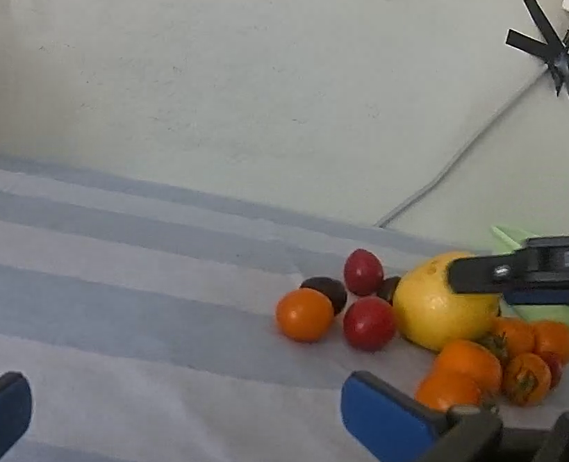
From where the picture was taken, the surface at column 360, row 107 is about 50.6 centimeters away.
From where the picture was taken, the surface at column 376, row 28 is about 47.8 centimeters away.
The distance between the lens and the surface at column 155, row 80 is 44.7 centimeters.
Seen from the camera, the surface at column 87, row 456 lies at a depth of 14.6 centimeters.
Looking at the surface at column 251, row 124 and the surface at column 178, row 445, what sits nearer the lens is the surface at column 178, row 445.
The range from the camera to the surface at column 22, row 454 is 13.6 centimeters.
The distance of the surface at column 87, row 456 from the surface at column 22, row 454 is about 2.2 centimeters.
